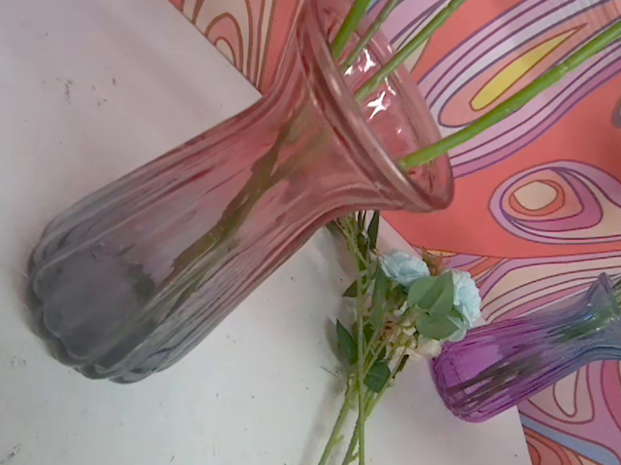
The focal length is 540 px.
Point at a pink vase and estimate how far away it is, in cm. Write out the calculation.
Pixel: (148, 262)
Edges: (75, 366), (406, 74)
Size in pixels = sqrt((406 - 75)**2 + (366 - 74)**2) = 441 px
Actual size ~ 21.8 cm
Distance = focal length * actual size / size in pixels = 540 * 21.8 / 441 = 26.7 cm
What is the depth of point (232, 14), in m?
0.604
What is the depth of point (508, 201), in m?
0.805
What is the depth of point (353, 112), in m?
0.185
